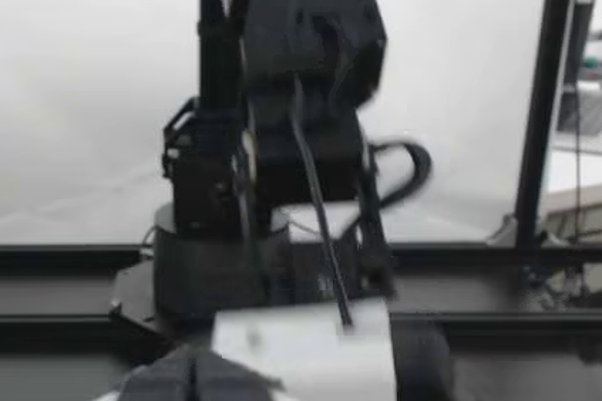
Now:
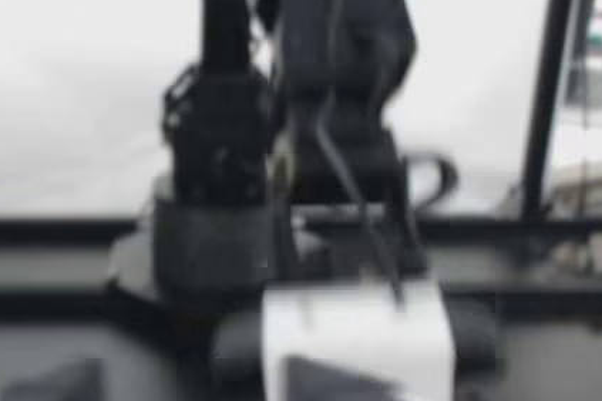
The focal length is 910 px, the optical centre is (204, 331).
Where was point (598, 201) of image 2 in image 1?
[593, 229]
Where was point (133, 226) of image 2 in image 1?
[136, 256]
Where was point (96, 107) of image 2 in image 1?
[98, 137]
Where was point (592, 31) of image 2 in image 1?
[587, 54]
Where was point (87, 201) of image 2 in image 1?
[89, 228]
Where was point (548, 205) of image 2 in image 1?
[543, 233]
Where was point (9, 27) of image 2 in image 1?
[13, 60]
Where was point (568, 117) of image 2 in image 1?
[561, 143]
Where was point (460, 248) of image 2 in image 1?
[455, 276]
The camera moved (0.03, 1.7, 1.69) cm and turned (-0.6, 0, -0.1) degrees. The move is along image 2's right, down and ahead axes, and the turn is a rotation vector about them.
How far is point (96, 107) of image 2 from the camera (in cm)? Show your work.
In image 1: (98, 137)
Lens distortion: small
With the camera's turn undone = (98, 137) rotated by (0.6, 0, 0.1) degrees = (98, 127)
Parallax in y = 127 - 107 = 20 px
Pixels from centre = 127 - 331 = -204 px
Depth = (focal length · move down - pixels from centre · move ahead) / parallax = (910 · 1.7 - (-204) · 1.69) / 20 = (1547 - (-344.76)) / 20 = 1891.76 / 20 = 94.6 cm
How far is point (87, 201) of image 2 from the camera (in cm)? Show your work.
In image 1: (89, 228)
Lens distortion: small
With the camera's turn undone = (89, 228) rotated by (0.6, 0, 0.1) degrees = (89, 218)
Parallax in y = 218 - 201 = 17 px
Pixels from centre = 218 - 331 = -113 px
Depth = (focal length · move down - pixels from centre · move ahead) / parallax = (910 · 1.7 - (-113) · 1.69) / 17 = (1547 - (-190.97)) / 17 = 1737.97 / 17 = 102.2 cm
